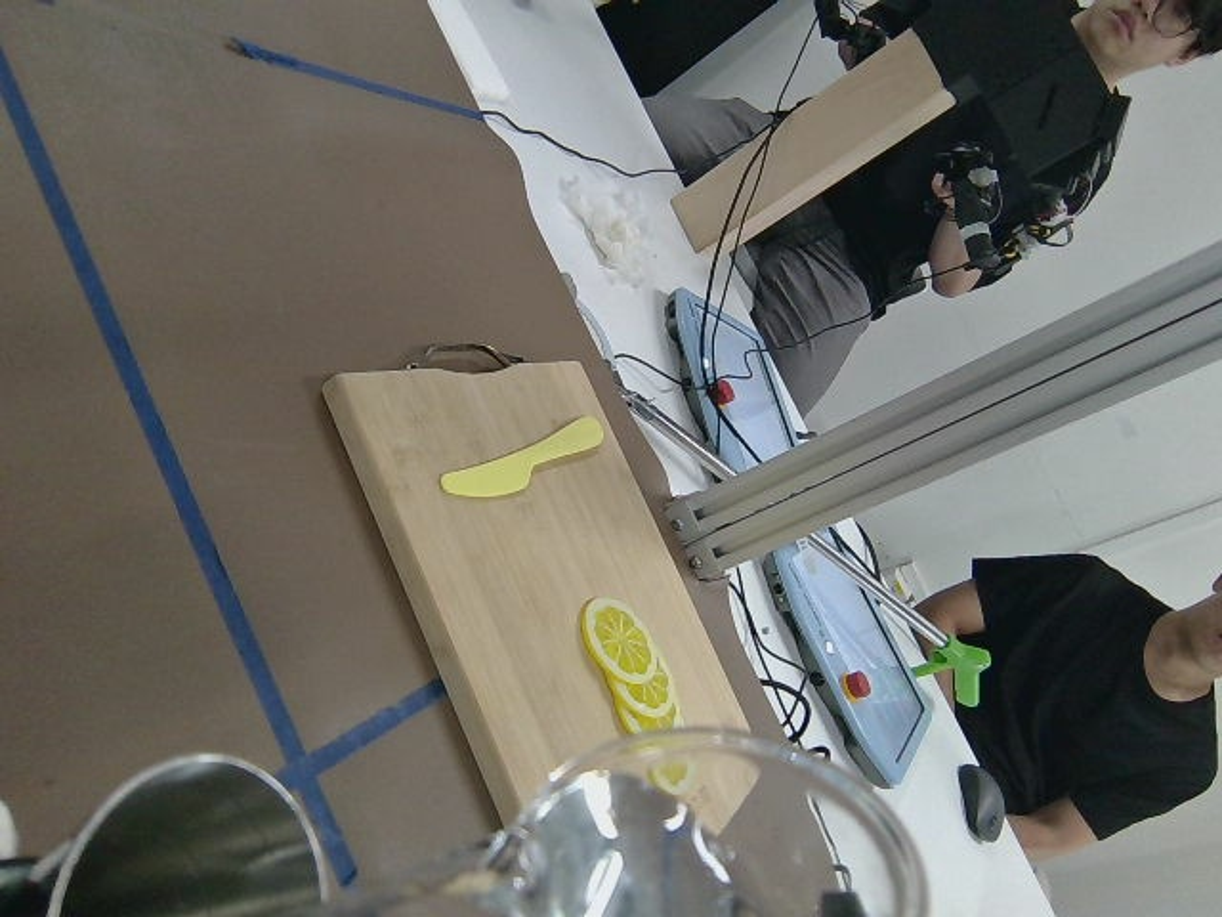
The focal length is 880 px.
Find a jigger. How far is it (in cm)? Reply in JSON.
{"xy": [182, 841], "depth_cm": 15.8}
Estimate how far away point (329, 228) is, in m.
0.54
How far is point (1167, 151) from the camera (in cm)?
210.4
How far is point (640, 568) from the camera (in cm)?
61.0
